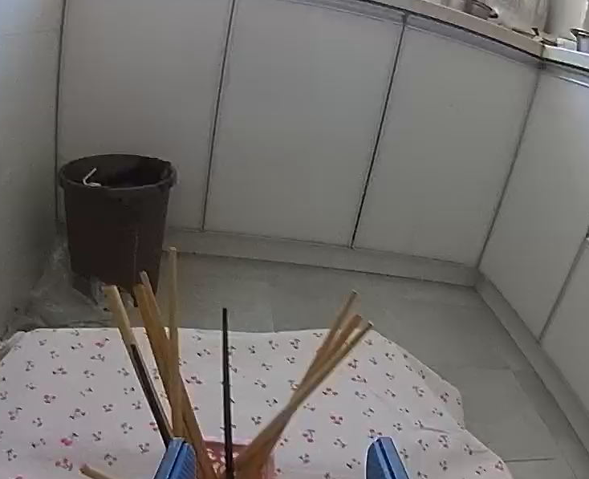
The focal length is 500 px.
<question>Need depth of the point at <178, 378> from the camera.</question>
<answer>Depth: 30.8 cm.</answer>
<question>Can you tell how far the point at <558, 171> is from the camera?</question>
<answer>Roughly 109.1 cm from the viewpoint.</answer>
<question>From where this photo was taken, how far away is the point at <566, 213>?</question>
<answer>Somewhere near 105.5 cm.</answer>
